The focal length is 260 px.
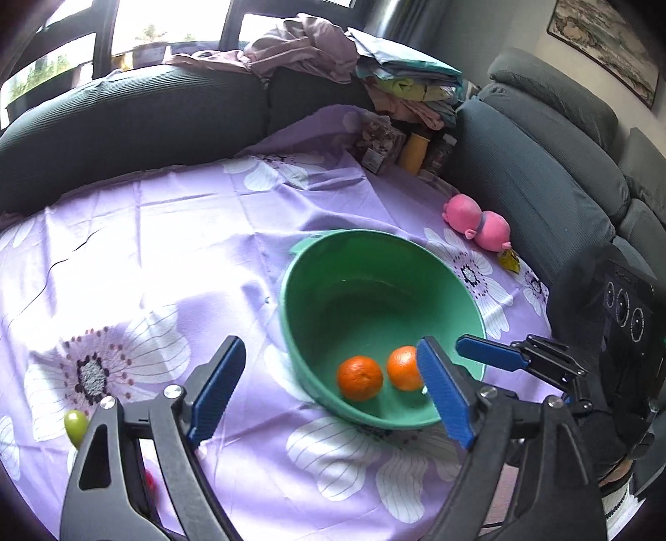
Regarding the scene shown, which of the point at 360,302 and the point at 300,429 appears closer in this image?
the point at 300,429

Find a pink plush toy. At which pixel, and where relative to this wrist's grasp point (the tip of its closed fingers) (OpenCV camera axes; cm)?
[479, 223], offset (32.3, -14.4, 36.4)

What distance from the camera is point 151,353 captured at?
0.584 ft

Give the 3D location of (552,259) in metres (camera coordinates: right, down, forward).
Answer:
(0.566, -0.035, 0.481)

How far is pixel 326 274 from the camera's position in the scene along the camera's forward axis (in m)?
0.275

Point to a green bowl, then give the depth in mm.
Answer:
(316,358), 241 mm

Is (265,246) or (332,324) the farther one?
(265,246)

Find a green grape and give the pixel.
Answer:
[76,425]

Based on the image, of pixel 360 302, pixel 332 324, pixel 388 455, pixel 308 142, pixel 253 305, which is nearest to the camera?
pixel 388 455

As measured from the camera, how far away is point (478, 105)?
0.639 metres

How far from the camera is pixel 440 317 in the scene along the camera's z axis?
0.914ft

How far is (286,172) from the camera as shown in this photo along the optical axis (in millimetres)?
443

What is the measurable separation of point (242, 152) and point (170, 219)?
25.7 cm

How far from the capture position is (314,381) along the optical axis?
0.155 meters

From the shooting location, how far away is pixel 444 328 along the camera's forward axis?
10.68 inches

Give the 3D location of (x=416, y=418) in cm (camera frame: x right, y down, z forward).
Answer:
(7.5, 13.3, 19.6)

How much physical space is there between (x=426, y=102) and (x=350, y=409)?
763 millimetres

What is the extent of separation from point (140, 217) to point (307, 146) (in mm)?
384

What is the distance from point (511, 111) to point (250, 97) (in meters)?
0.826

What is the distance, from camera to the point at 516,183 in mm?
540
